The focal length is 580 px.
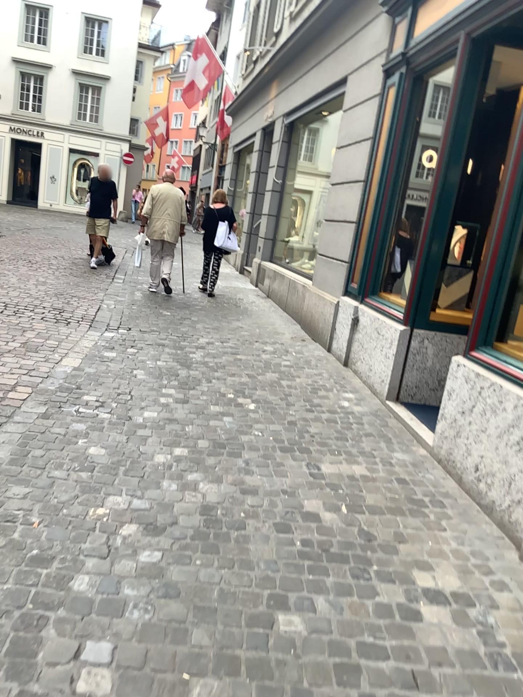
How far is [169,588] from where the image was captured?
2074 millimetres

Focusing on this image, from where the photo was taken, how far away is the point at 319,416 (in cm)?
409

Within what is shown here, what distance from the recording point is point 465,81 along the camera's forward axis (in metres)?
3.97

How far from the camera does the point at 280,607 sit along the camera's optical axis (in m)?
2.06

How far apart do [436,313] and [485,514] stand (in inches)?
70.8

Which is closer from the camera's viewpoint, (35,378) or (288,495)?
(288,495)

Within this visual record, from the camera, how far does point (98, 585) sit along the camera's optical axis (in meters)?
2.03

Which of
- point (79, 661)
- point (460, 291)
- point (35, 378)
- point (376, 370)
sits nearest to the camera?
point (79, 661)

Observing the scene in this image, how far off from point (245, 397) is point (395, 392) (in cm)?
119

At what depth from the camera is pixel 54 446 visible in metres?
3.03

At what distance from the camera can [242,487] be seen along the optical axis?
2906 millimetres

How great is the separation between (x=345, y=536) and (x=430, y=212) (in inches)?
106

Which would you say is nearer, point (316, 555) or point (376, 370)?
point (316, 555)

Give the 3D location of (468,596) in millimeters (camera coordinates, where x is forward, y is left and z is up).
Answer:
(2283, -821, -1008)

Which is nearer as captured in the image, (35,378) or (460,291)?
(35,378)

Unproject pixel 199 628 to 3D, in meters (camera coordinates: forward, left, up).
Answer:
(1.90, 0.20, -0.95)

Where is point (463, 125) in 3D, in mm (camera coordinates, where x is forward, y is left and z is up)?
(3996, -1399, 1490)

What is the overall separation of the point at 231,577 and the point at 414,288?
2992 mm

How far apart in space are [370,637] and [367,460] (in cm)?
153

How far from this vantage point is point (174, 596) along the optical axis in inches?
80.3

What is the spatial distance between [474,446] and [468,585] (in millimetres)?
948

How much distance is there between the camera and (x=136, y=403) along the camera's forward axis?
3865mm

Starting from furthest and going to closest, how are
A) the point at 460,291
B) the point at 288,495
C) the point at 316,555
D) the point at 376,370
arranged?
the point at 376,370 > the point at 460,291 > the point at 288,495 > the point at 316,555
